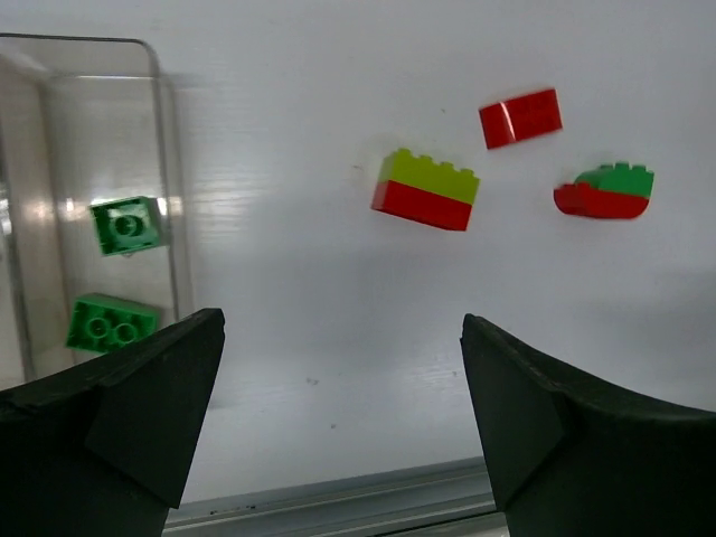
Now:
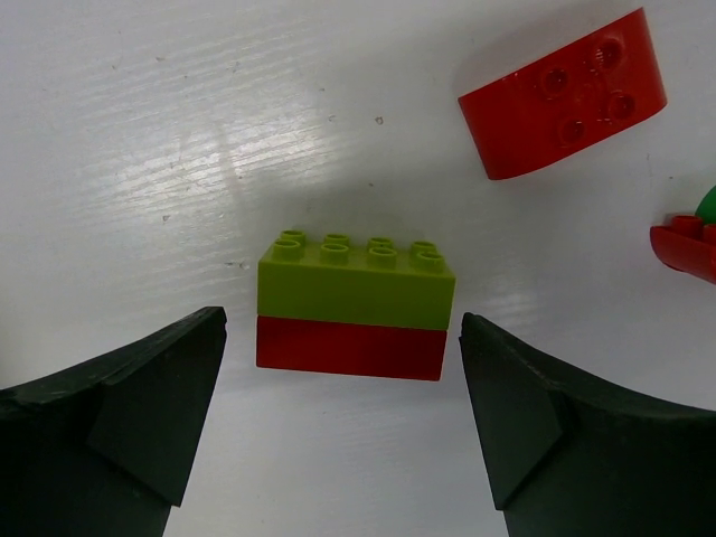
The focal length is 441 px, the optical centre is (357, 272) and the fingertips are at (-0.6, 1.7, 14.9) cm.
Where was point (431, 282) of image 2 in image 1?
[468, 178]
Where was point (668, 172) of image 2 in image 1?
[561, 164]
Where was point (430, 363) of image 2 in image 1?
[462, 220]
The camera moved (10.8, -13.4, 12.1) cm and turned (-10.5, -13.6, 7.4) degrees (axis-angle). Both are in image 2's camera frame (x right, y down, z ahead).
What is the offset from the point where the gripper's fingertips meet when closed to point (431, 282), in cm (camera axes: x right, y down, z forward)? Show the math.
Match in image 1: (468, 178)
Lens distortion: small
With the camera's turn undone = (468, 178) rotated by (10.5, 13.6, -7.4) degrees = (579, 51)
Disparity in y = 51 - 282 = -231 px
Pixels from centre = 51 - 272 = -221 px
Depth = (focal length × move down - pixels from centre × move ahead) / disparity = (441 × (-13.4) - (-221) × 12.1) / (-231) = (-5909.4 - (-2674.1)) / (-231) = -3235.3 / (-231) = 14.0 cm
Right of the camera = (x - centre x) × depth / focal length = (431 - 357) × 14.0 / 441 = 2.3 cm
Down from the camera = (y - centre y) × depth / focal length = (282 - 272) × 14.0 / 441 = 0.3 cm
Offset = (right, down, depth) - fingertips = (2.3, 0.3, 14.0) - (-0.6, 1.7, 14.9) = (2.9, -1.4, -0.9) cm
Would the fingertips close on that exact spot? maybe
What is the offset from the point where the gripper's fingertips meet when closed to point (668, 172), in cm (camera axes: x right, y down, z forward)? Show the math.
Match in image 1: (561, 164)
Lens distortion: small
With the camera's turn undone = (561, 164) rotated by (10.5, 13.6, -7.4) degrees = (704, 6)
Disparity in y = 6 - 172 = -166 px
Pixels from centre = 6 - 272 = -266 px
Depth = (focal length × move down - pixels from centre × move ahead) / disparity = (441 × (-13.4) - (-266) × 12.1) / (-166) = (-5909.4 - (-3218.6)) / (-166) = -2690.8 / (-166) = 16.2 cm
Right of the camera ≈ 11.6 cm
Down from the camera ≈ -3.7 cm
Offset = (right, down, depth) - fingertips = (11.6, -3.7, 16.2) - (-0.6, 1.7, 14.9) = (12.2, -5.4, 1.3) cm
Would the fingertips close on that exact spot? no
